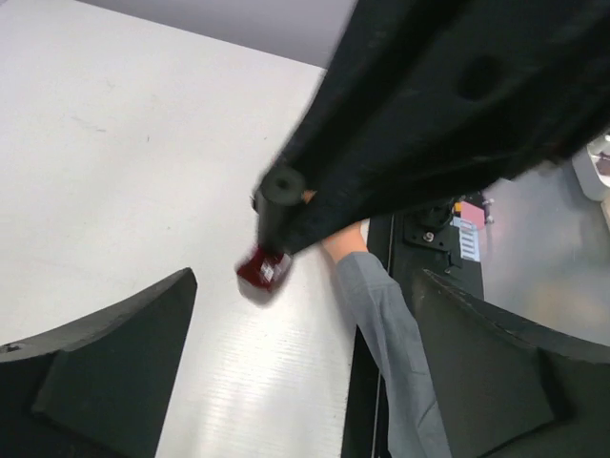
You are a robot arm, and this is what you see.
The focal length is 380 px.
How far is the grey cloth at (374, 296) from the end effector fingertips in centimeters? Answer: 27.9
